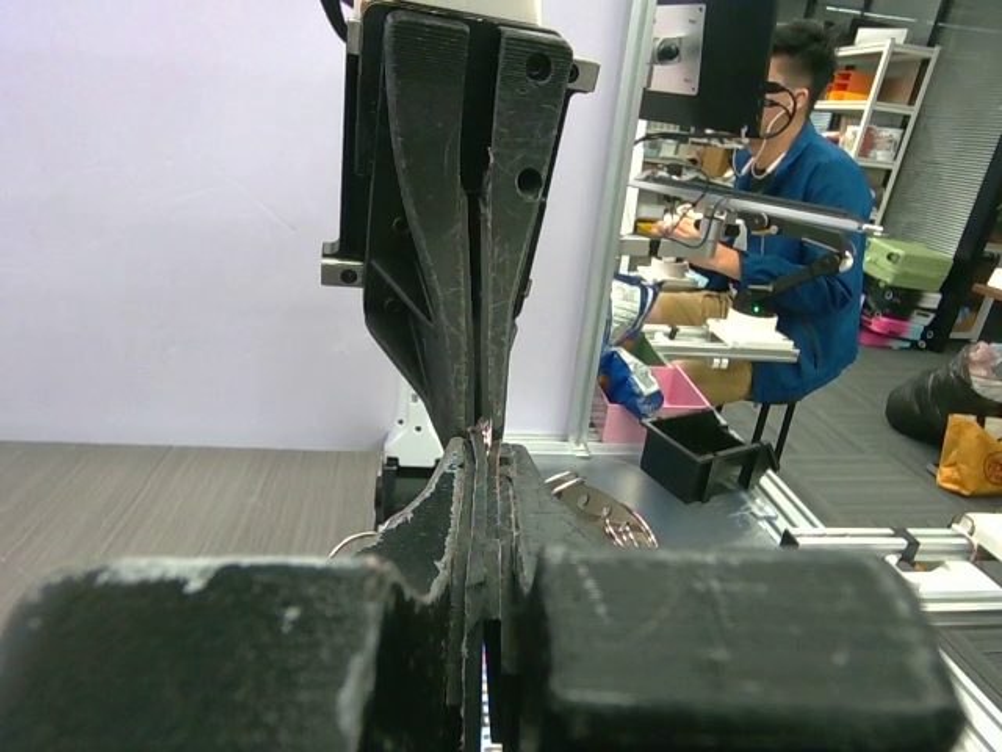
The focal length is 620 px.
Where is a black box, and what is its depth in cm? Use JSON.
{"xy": [677, 458], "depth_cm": 83.5}
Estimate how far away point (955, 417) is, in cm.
265.0
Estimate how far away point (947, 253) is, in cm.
421.1
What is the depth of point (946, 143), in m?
4.191
